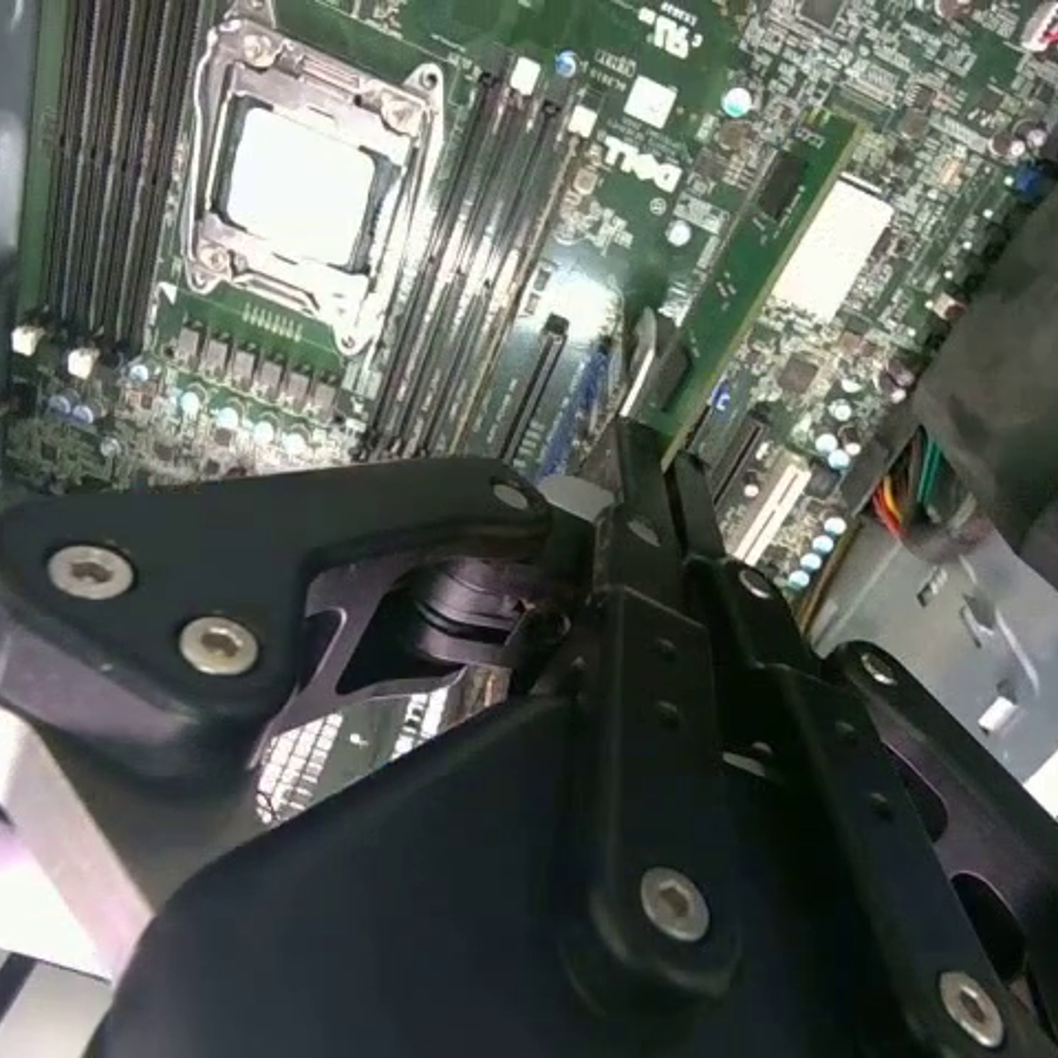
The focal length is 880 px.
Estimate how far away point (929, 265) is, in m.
0.295
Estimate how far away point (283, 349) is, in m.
0.322
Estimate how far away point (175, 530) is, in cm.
7.9
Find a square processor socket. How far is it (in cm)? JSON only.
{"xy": [316, 153], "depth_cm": 27.9}
